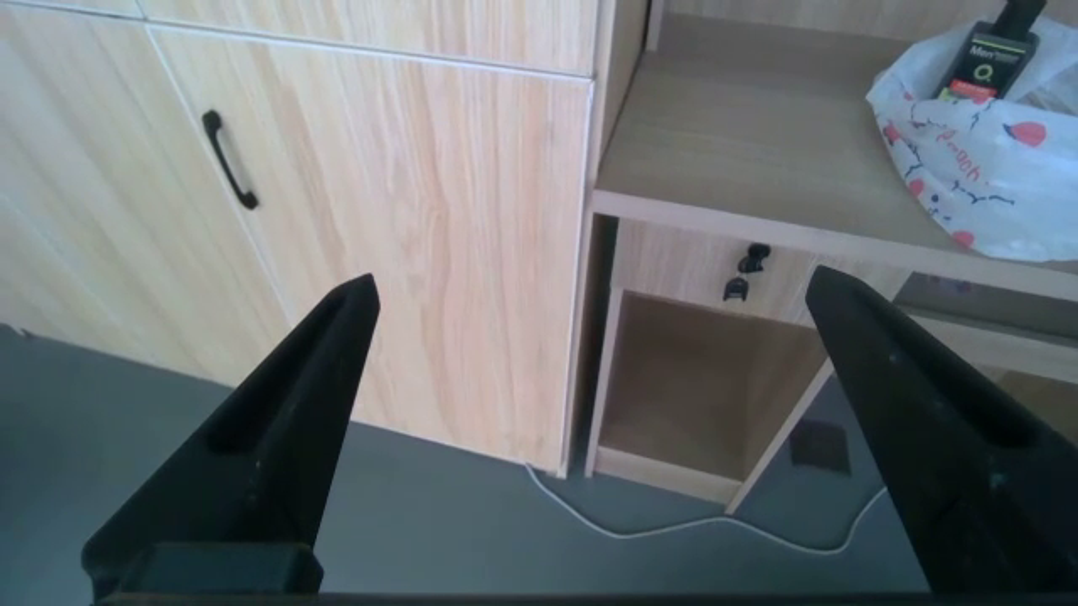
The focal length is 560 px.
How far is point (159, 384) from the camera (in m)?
1.34
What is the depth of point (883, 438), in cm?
10.1
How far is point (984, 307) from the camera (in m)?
0.56
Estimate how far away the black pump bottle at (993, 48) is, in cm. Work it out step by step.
Physical size: about 6.2 cm
Endpoints: (968, 34), (1024, 66)
Apparent size = sqrt((1024 - 968)^2 + (66 - 34)^2) = 64 px
Depth = focal length * physical size / apparent size = 560 * 6.2 / 64 = 54.2 cm
